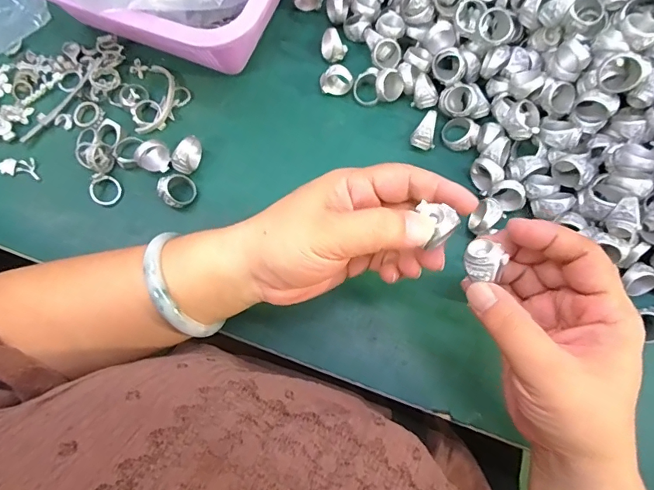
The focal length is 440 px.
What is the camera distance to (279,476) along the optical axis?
18.8 cm

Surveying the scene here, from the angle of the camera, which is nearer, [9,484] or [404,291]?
[9,484]

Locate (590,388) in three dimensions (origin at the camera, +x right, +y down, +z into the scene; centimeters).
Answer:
(12.1, 6.6, 20.2)

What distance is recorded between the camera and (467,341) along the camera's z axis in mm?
315

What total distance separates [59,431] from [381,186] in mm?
187

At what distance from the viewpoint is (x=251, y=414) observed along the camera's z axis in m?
0.21

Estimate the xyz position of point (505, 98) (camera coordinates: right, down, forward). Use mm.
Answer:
(140, -115, 343)

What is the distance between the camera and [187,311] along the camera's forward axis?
0.824 feet

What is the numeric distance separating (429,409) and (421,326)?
0.06 metres

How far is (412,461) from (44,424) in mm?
172

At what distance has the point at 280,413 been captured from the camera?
8.65 inches

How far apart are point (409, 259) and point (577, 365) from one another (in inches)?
3.85

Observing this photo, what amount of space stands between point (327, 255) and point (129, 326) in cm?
13.1

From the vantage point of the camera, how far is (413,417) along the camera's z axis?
35.2 cm

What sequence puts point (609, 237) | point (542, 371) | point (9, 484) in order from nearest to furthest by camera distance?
point (9, 484)
point (542, 371)
point (609, 237)

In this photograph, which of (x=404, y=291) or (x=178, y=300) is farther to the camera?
(x=404, y=291)

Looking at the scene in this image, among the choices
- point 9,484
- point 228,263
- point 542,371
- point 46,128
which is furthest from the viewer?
point 46,128

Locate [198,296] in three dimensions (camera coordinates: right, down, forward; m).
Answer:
(-0.073, 0.029, 0.247)

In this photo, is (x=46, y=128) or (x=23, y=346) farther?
(x=46, y=128)

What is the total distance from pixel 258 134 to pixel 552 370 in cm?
28.2

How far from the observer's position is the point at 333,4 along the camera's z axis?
381 millimetres

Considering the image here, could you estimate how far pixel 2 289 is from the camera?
255mm

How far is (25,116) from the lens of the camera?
1.204 feet
